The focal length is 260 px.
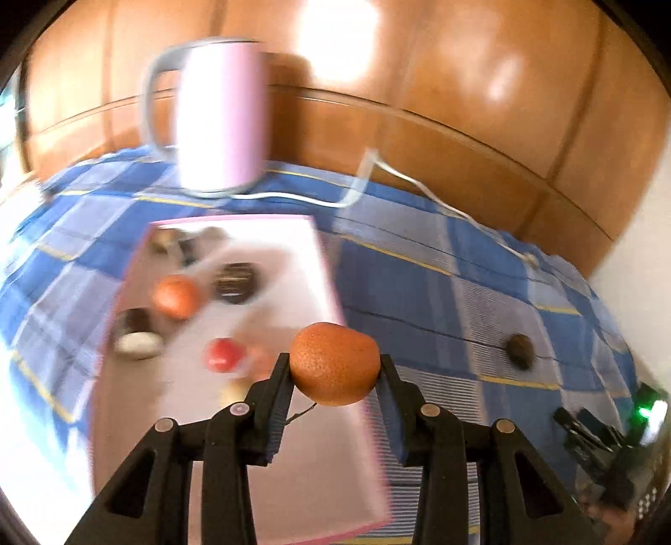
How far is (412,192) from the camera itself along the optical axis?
1.531ft

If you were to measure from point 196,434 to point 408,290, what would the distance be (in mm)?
261

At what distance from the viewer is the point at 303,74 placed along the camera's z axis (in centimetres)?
34.2

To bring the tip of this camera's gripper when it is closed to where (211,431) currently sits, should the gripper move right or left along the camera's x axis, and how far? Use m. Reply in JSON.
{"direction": "left", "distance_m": 0.035}

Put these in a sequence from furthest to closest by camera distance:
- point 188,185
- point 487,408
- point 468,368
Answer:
1. point 188,185
2. point 468,368
3. point 487,408

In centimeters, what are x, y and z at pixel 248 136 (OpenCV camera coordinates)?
(-11.7, -21.6, 29.6)

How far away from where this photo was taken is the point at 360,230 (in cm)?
34.2

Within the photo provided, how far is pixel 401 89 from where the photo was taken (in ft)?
1.121

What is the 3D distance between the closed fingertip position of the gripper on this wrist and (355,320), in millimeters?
111

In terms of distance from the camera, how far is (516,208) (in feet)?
1.477

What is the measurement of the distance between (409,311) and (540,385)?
205 millimetres

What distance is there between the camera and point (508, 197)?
0.438m

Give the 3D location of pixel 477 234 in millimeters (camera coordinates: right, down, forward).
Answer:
(256, -103, 398)

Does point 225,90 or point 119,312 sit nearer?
point 119,312

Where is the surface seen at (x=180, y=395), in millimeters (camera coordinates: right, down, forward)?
(-111, 75, 153)

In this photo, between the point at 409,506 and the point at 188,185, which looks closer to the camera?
the point at 409,506

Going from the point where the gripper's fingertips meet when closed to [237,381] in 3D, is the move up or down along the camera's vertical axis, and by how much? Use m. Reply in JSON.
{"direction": "down", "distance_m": 0.023}

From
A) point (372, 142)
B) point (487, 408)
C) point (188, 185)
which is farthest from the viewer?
point (372, 142)

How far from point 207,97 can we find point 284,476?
399 mm

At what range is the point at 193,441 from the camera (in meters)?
0.062

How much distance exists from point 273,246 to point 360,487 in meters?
0.245

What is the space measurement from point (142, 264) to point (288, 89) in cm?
40.0

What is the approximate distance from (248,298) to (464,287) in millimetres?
271

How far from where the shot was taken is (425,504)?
0.040 meters

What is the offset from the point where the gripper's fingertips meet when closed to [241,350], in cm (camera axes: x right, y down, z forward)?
(-6.6, 0.8, 4.4)

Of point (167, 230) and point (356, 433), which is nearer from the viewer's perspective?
point (356, 433)

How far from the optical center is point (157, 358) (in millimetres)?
166
